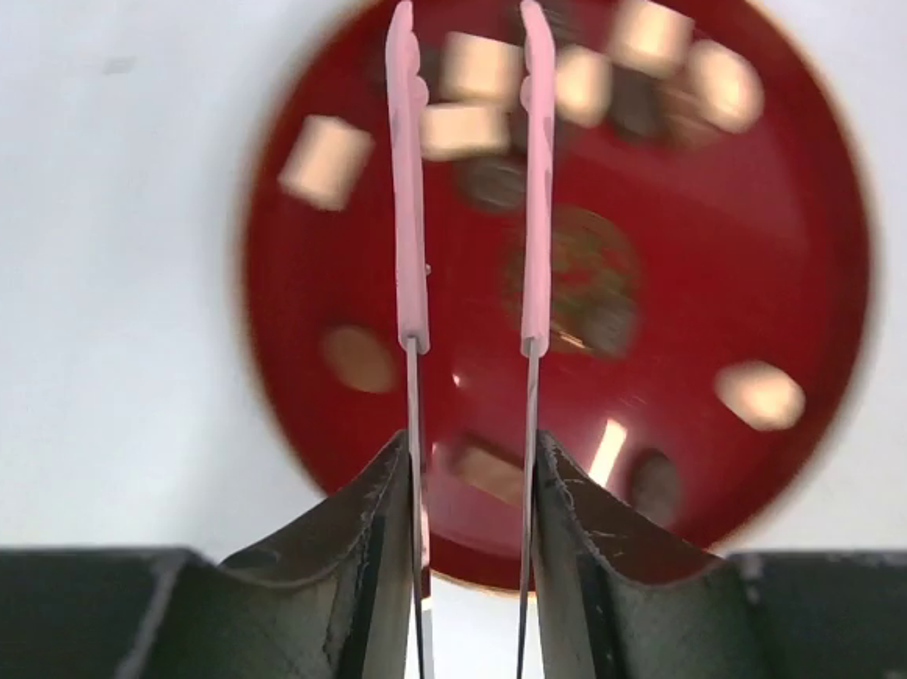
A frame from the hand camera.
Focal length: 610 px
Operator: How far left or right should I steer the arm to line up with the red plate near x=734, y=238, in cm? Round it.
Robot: right: 13 centimeters
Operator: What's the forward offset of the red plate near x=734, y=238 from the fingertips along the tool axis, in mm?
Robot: about 164 millimeters
